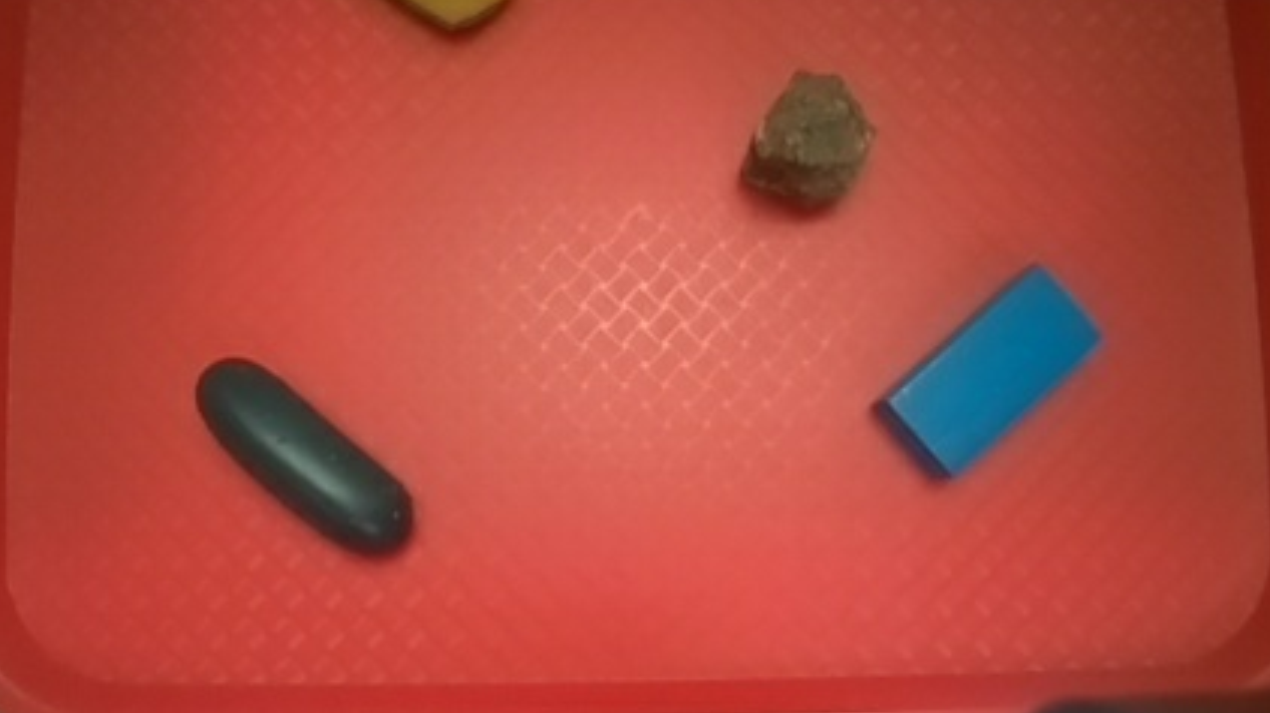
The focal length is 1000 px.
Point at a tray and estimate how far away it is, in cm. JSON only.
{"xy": [627, 636], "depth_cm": 28.0}
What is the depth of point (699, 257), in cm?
28.7
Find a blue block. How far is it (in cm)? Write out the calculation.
Location: (991, 371)
Endpoints: (908, 450), (1076, 298)
Apparent size = sqrt((1076 - 908)^2 + (450 - 298)^2) = 227 px
Actual size ≈ 6.5 cm
Depth = focal length * actual size / apparent size = 1000 * 6.5 / 227 = 28.6 cm
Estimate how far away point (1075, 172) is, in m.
0.293
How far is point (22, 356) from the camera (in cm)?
27.9
